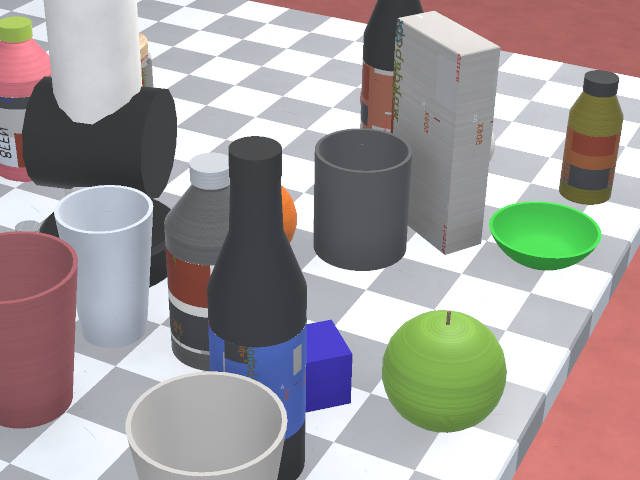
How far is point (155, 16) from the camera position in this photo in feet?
4.86

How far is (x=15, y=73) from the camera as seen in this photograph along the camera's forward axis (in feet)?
3.49

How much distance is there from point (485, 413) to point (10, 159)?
53.5 cm

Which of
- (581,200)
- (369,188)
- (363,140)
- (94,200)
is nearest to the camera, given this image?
(94,200)

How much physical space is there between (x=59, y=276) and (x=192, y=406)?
16.4cm

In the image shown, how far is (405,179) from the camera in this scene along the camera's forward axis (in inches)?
38.16

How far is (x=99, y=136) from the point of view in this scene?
0.90 m

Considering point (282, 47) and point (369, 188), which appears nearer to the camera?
point (369, 188)

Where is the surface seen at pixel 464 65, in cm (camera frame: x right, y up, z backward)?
(11.2, 13.5, -92.7)

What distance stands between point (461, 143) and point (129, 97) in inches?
10.46

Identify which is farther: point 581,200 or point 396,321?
point 581,200

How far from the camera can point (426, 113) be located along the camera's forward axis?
98.4 centimetres

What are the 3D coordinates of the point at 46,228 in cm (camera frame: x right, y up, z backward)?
(-22.2, 0.9, -97.5)

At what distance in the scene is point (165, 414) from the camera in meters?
0.71

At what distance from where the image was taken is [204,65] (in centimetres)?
135.4

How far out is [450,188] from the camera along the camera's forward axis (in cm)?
98.1

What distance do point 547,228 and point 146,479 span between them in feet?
1.63
